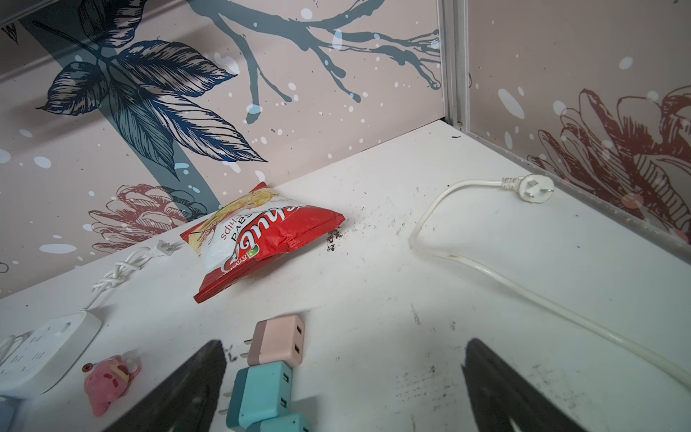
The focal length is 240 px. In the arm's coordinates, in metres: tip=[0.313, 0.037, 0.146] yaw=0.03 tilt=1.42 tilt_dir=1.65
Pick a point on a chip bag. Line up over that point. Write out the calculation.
Chip bag: pixel (262, 239)
Where the gripper would land: below the picture
Offset right in the picture ≈ -0.119 m
Offset up in the picture ≈ 0.169 m
Picture right, in the arm's axes = (cos(yaw), sin(yaw)) = (cos(0.03), sin(0.03)) = (1.000, 0.030)
Picture up, in the arm's axes = (-sin(yaw), cos(yaw)) = (-0.030, 1.000)
Move = offset right × picture right + offset up × picture up = -0.119 × (1.000, 0.030) + 0.169 × (-0.030, 1.000) = (-0.124, 0.165) m
Target = tip + move = (0.313, 0.037) + (-0.124, 0.165) = (0.189, 0.202) m
Length of the move = √((-0.124)² + 0.165²) = 0.206 m
Lined up before the move (within 0.02 m)? 0.206 ≥ 0.02, so no
